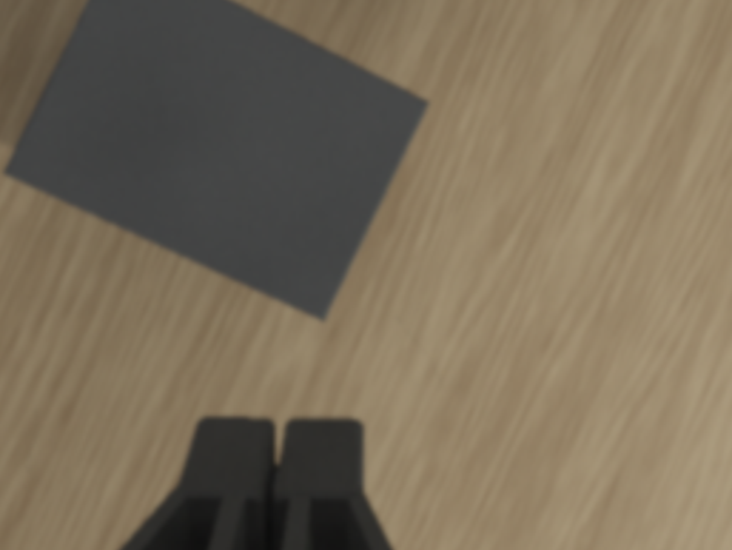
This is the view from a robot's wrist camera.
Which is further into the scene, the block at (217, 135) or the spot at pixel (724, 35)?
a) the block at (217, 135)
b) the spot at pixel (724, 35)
b
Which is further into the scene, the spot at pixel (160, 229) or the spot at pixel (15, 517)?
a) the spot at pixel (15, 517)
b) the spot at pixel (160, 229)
a
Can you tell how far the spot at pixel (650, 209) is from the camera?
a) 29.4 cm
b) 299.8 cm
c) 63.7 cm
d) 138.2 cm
a
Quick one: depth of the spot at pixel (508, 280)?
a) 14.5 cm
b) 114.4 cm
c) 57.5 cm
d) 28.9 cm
d
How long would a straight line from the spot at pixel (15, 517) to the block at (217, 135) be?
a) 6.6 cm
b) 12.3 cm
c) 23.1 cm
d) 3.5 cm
b
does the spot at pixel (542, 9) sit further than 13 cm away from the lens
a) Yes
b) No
a
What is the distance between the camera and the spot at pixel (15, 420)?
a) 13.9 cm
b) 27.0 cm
b
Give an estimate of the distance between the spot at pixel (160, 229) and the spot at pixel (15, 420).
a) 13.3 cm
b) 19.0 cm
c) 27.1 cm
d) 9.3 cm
d
